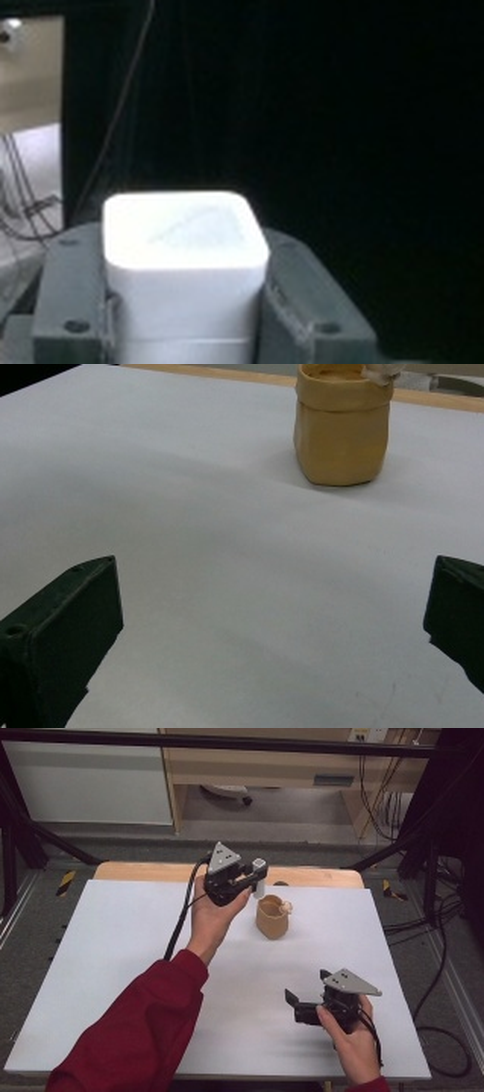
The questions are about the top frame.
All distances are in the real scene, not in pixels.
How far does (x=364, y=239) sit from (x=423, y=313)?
165mm

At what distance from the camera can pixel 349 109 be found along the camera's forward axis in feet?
4.170

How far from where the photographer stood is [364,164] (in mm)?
1273

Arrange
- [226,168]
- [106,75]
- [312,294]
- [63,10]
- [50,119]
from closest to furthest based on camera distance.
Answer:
[312,294] → [63,10] → [106,75] → [226,168] → [50,119]

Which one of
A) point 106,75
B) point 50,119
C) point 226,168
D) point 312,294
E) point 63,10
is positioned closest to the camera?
point 312,294

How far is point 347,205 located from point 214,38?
41.9cm

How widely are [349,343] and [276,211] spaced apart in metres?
1.353

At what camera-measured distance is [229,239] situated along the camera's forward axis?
0.316 ft

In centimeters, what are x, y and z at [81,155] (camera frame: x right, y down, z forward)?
(-33.7, -5.7, 139.0)

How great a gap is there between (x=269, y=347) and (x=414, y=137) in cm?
115.2

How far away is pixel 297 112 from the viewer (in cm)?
133.9

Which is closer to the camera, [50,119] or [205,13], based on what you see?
[205,13]

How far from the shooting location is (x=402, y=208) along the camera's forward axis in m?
1.243

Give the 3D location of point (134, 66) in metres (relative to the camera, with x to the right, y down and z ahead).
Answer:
(-0.214, -0.228, 1.330)

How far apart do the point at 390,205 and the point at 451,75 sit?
24.4 cm

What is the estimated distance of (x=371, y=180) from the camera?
4.177 feet

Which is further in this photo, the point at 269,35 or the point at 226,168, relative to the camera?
the point at 226,168

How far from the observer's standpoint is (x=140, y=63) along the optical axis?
1334 millimetres

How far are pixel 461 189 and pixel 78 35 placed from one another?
2.397 feet

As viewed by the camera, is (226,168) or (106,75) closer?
(106,75)

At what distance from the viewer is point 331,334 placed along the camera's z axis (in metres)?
0.080

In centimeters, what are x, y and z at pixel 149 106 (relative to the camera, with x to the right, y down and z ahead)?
(-19.3, -15.6, 139.1)

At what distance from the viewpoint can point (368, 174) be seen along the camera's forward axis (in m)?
1.274
